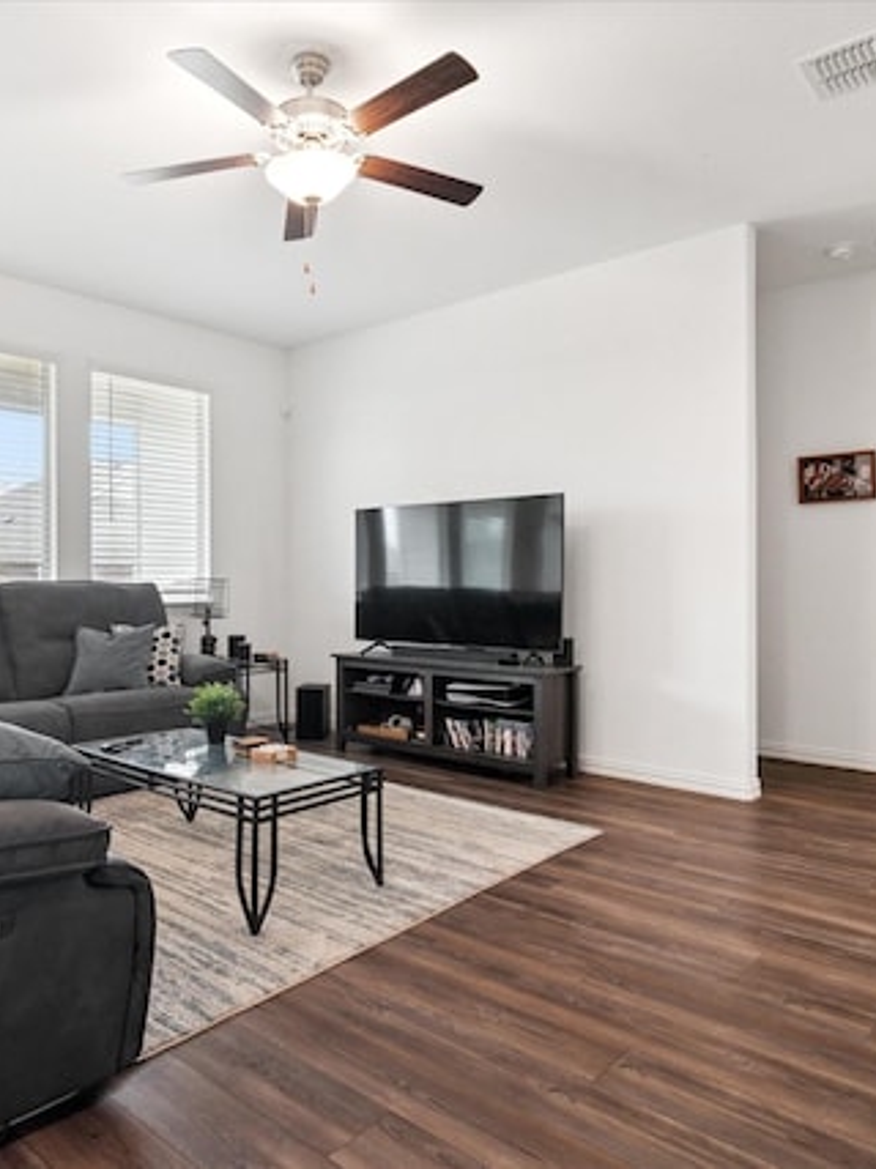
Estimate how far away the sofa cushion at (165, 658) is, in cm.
469.9
